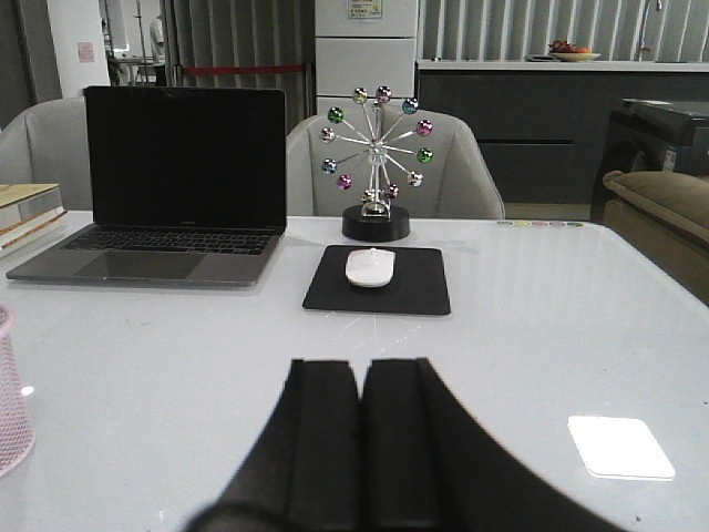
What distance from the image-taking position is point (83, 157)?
1.229 metres

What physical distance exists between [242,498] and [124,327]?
1.750 ft

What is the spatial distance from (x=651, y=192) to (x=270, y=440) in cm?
167.1

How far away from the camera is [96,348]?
524mm

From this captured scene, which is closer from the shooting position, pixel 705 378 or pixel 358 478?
pixel 358 478

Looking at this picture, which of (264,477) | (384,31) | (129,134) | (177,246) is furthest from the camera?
(384,31)

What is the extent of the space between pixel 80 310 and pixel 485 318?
43.8 cm

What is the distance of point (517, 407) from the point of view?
1.455 ft

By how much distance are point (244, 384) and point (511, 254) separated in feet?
1.486

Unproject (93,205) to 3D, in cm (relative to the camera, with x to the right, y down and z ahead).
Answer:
(-39.9, -7.4, 85.0)

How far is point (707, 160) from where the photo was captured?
1718mm

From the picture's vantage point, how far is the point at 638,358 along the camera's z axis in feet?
1.690

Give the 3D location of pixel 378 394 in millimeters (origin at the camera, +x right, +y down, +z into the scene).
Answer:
(5, 27, 106)

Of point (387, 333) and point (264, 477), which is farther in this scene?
point (387, 333)

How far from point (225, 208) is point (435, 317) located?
0.405 m

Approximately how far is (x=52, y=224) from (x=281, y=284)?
41.7 cm

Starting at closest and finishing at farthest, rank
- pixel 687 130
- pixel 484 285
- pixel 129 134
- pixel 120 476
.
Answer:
pixel 120 476, pixel 484 285, pixel 129 134, pixel 687 130

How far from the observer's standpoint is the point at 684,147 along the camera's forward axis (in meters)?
1.720

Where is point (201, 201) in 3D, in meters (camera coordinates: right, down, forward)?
(-0.231, -0.080, 0.841)

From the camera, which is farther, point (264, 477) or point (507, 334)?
point (507, 334)

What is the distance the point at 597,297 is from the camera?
2.101 ft

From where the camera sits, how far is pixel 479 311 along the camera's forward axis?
0.602 metres

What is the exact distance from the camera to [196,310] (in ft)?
1.960
